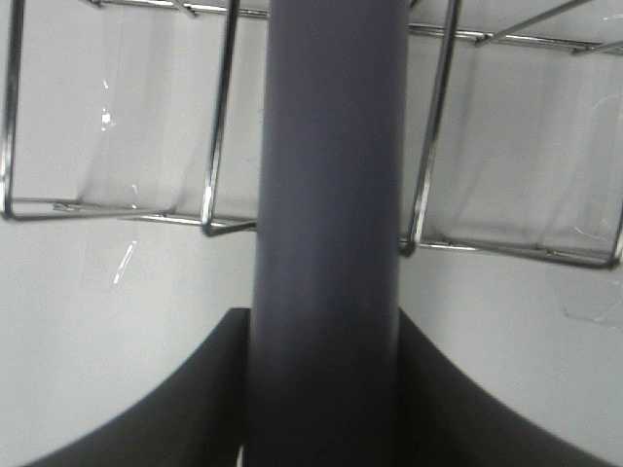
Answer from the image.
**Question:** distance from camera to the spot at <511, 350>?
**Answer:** 20.6 cm

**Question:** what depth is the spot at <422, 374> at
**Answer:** 8.6 cm

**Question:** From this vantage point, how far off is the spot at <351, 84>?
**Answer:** 8.6 cm

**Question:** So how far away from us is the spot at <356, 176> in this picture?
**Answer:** 8.7 cm

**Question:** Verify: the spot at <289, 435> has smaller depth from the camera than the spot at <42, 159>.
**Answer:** yes

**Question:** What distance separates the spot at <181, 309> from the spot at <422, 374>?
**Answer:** 13.9 cm

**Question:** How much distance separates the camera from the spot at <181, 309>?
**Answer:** 20.3 cm

